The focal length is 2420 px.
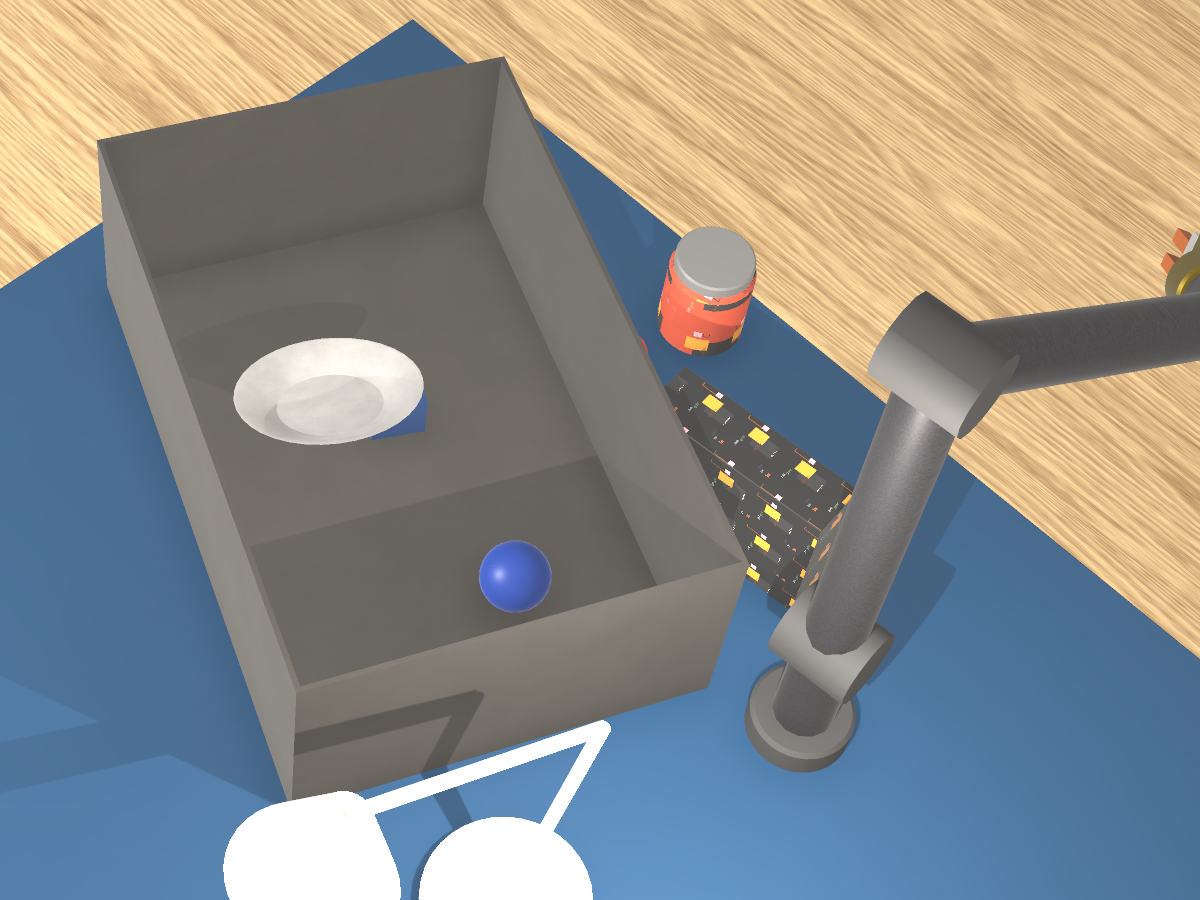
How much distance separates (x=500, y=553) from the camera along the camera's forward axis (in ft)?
7.256

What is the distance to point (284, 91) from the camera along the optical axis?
341.1 cm

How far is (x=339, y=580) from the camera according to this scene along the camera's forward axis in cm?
224.6

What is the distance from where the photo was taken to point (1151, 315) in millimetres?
1911

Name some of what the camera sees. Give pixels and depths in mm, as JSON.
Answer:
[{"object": "ball", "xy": [515, 576], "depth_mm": 2200}, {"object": "plate", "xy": [328, 391], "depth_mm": 2300}]

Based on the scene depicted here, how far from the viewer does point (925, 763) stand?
87.33 inches

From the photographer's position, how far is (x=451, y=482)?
2321 mm

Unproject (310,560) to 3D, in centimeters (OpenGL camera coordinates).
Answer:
(-26.9, -10.3, -225.4)

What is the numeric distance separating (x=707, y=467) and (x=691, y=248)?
0.263 m

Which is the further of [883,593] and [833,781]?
[833,781]

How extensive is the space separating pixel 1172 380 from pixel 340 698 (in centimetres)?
170.3

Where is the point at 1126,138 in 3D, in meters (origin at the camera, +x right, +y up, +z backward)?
(0.774, 0.458, -3.562)

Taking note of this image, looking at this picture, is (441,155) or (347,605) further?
(441,155)

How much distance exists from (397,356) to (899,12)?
1584 mm

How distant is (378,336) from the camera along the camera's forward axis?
240.6cm

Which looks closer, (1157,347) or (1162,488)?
(1157,347)

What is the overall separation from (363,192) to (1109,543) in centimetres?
122.0

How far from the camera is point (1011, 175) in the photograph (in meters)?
3.493
